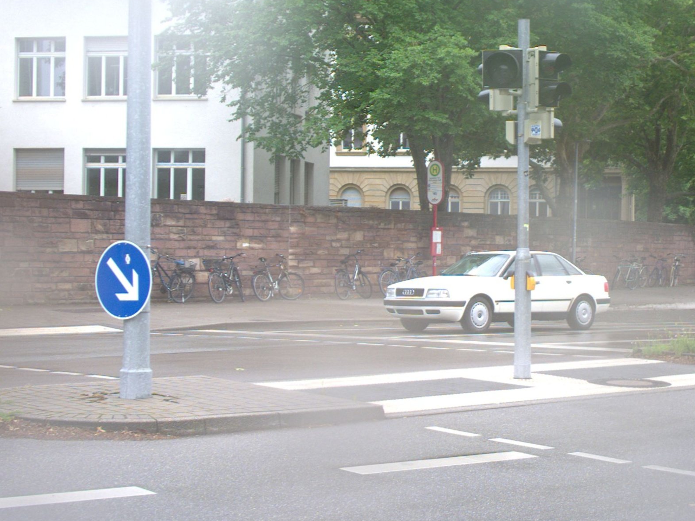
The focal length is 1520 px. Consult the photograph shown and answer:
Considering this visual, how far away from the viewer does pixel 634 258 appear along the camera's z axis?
46.8 metres

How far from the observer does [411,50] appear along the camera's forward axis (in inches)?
1420

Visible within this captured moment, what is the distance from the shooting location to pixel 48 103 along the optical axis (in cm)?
4813

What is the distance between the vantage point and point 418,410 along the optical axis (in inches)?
482

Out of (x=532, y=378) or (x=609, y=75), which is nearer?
(x=532, y=378)

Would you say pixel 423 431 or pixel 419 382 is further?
pixel 419 382

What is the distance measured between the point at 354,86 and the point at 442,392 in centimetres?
2493

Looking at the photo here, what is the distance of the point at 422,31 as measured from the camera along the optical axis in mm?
36565

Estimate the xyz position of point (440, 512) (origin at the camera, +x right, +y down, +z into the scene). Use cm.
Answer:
(50, 134, 813)

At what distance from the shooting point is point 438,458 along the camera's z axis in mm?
10035

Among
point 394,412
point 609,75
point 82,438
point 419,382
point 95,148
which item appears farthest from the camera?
point 95,148

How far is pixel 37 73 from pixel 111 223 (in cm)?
1896

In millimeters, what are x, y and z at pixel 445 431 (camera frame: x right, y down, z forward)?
(723, 1258, 11218)

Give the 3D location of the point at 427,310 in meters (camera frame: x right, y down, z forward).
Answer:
(1.33, 0.83, 25.18)

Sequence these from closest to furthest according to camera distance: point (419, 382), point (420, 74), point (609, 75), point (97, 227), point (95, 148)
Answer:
1. point (419, 382)
2. point (97, 227)
3. point (420, 74)
4. point (609, 75)
5. point (95, 148)

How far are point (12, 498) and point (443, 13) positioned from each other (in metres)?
29.7

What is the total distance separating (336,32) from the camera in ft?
125

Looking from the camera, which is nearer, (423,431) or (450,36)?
(423,431)

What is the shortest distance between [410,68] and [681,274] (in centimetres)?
2113

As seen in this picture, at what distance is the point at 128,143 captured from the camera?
156 feet

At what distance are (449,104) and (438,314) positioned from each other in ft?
39.7

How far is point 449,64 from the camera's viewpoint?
1382 inches

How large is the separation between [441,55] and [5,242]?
11252 millimetres
